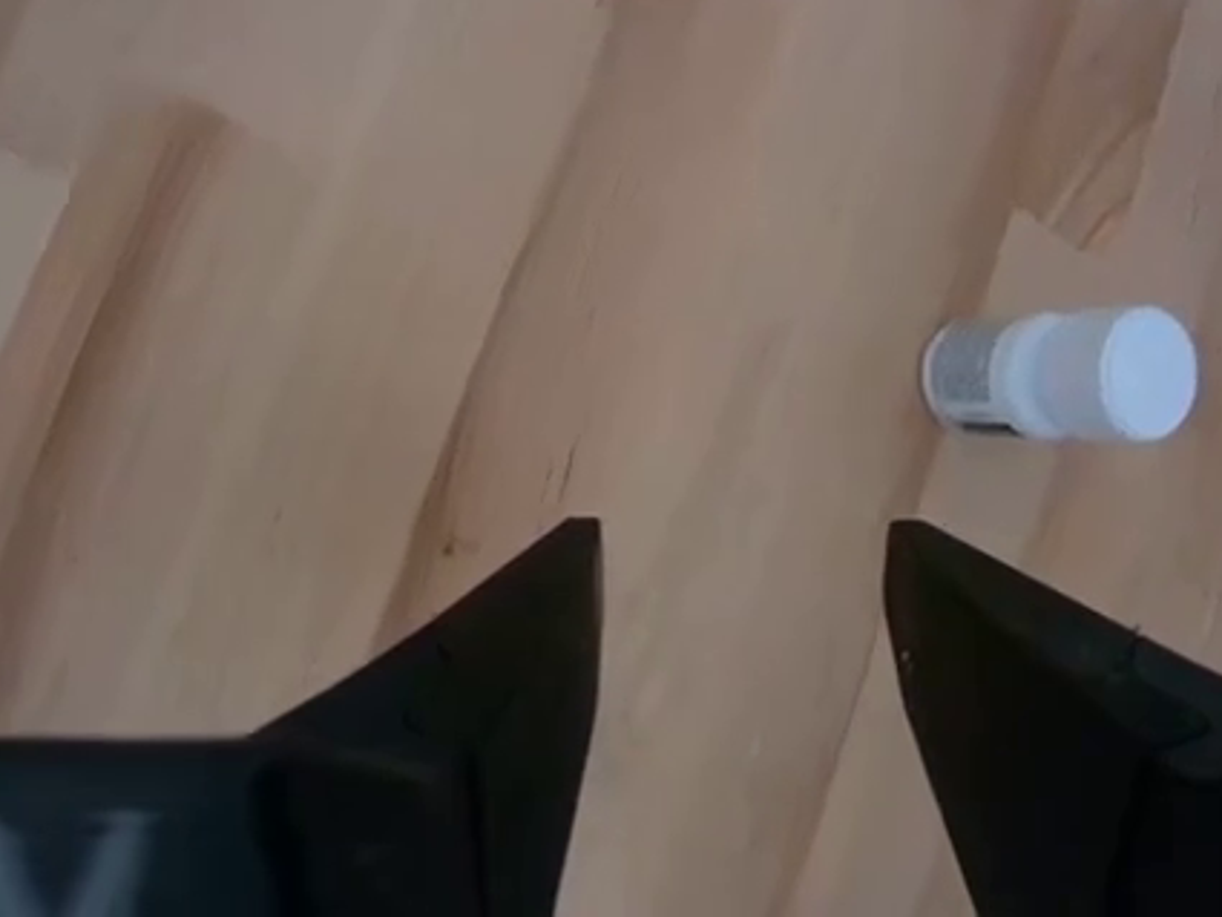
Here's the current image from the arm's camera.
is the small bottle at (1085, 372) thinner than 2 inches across Yep.
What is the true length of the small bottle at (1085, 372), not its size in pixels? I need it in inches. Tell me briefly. Physically, the small bottle at (1085, 372) is about 2.9 inches in length.
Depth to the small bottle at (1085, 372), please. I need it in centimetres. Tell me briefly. The small bottle at (1085, 372) has a depth from the camera of 22.7 centimetres.
